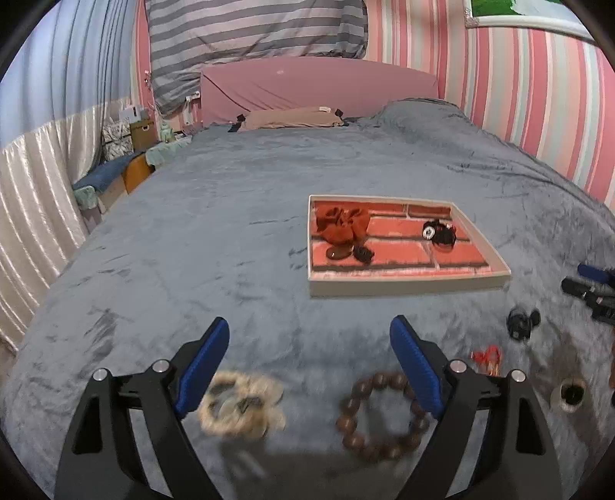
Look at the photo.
(1) how much behind the shallow white tray @ (408, 283) is the pink headboard @ (319, 89)
Answer in centimeters. Reply in plain English.
Solution: The pink headboard @ (319, 89) is farther by 120 cm.
(2) depth from camera for the orange scrunchie @ (340, 227)
Answer in centimeters. Reply in plain English.
Solution: The camera is 37 cm from the orange scrunchie @ (340, 227).
(3) Checking: how far is the cream scrunchie @ (240, 404) from my camera right now in centimeters? Reply in plain English.
Solution: I'd say 18 cm.
(4) What is the distance between the dark clip @ (338, 252) and the shallow white tray @ (408, 283), measured point to point in centimeters? Reply in plain English.
Solution: I'd say 12 cm.
